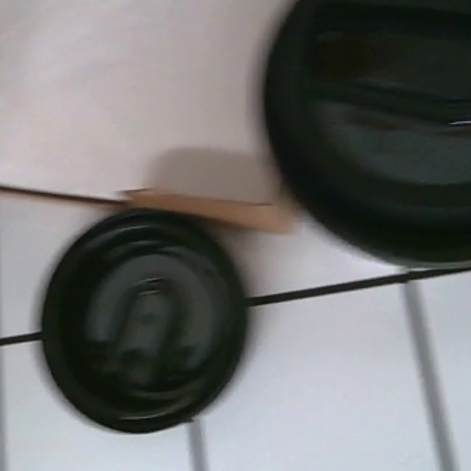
From which side should air be blown at the takeout coffee to move it away from the photo's middle, right or left?
left
If a hook dragged the takeout coffee horizontally until it reached the nearer side edge of the picture, would it move right or left?
right
